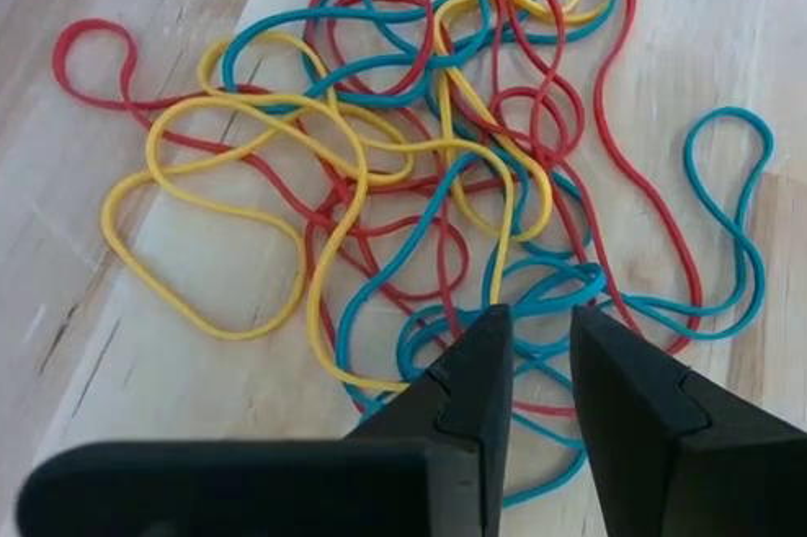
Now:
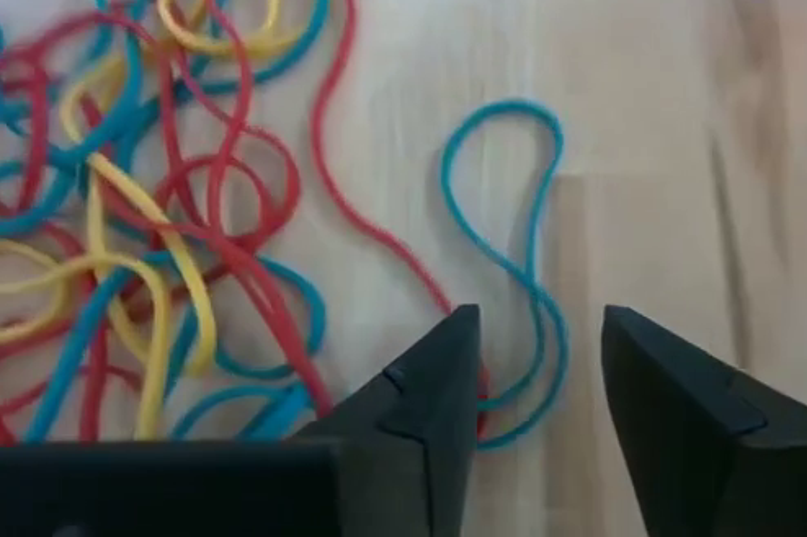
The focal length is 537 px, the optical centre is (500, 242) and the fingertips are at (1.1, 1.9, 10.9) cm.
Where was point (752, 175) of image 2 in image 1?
out of view
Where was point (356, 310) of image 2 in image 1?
[615, 231]
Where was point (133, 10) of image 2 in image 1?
out of view
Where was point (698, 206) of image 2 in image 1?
out of view
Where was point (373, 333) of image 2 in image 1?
[626, 250]
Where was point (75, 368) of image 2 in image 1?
[432, 217]
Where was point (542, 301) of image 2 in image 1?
[746, 249]
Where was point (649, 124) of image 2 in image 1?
out of view
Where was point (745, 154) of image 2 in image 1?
out of view
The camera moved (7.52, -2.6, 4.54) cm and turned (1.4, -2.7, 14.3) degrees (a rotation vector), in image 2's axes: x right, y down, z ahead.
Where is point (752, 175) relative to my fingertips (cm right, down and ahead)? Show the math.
In image 1: out of view, so can't triangulate
Estimated depth ≈ 13.3 cm
Right of the camera = (x − centre x) × depth ÷ focal length = (752 − 500) × 13.3 ÷ 537 = 6.2 cm
Down from the camera = (y − centre y) × depth ÷ focal length = (175 − 242) × 13.3 ÷ 537 = -1.7 cm
Offset = (right, down, depth) − fingertips = (6.2, -1.7, 13.3) − (1.1, 1.9, 10.9) = (5.1, -3.6, 2.4) cm
Would the fingertips close on that exact spot? no
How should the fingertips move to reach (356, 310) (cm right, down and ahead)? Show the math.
In image 1: (615, 231)
Lens distortion: small
Corrected for the turn = (615, 231) rotated by (-1.4, 2.7, -14.3) degrees = (637, 212)
Parallax in x = 637 − 356 = 281 px
Pixels from centre = 637 − 500 = 137 px
Depth = (focal length × move right − pixels from centre × move ahead) ÷ parallax = (537 × 7.52 − 137 × 4.54) ÷ 281 = (4038.24 − 621.98) ÷ 281 = 3416.26 ÷ 281 = 12.2 cm
Right of the camera = (x − centre x) × depth ÷ focal length = (356 − 500) × 12.2 ÷ 537 = -3.3 cm
Down from the camera = (y − centre y) × depth ÷ focal length = (310 − 242) × 12.2 ÷ 537 = 1.5 cm
Offset = (right, down, depth) − fingertips = (-3.3, 1.5, 12.2) − (1.1, 1.9, 10.9) = (-4.4, -0.4, 1.3) cm
Would the fingertips close on that exact spot? maybe
